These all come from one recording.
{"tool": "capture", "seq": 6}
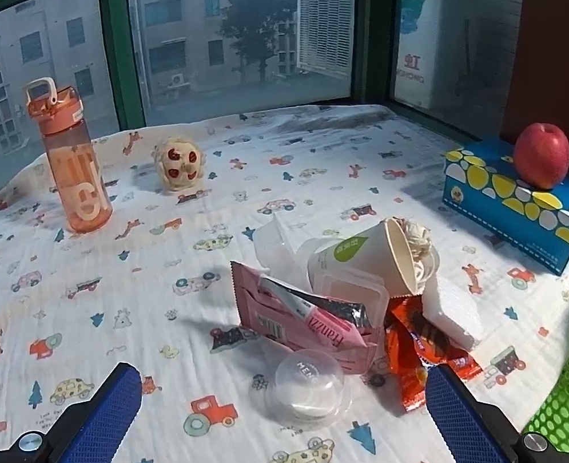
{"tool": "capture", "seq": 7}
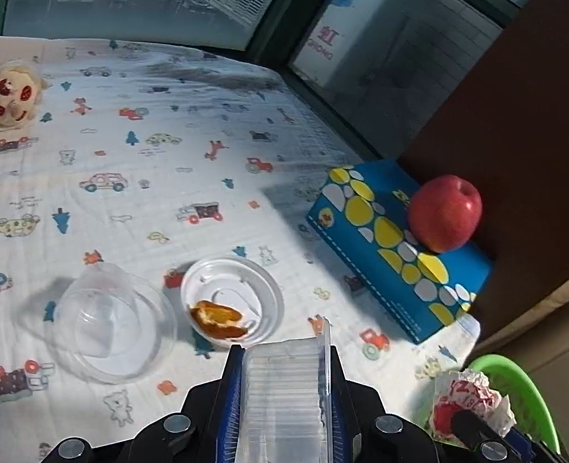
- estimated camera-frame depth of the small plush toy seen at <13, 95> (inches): 11
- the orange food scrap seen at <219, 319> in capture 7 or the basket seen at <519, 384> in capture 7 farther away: basket
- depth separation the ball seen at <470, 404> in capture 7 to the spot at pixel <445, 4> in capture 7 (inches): 30
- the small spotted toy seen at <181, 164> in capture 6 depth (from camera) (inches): 20
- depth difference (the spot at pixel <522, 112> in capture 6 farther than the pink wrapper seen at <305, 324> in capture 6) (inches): 8
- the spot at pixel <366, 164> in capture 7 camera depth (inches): 18
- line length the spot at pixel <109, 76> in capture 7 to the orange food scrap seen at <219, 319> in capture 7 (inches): 18
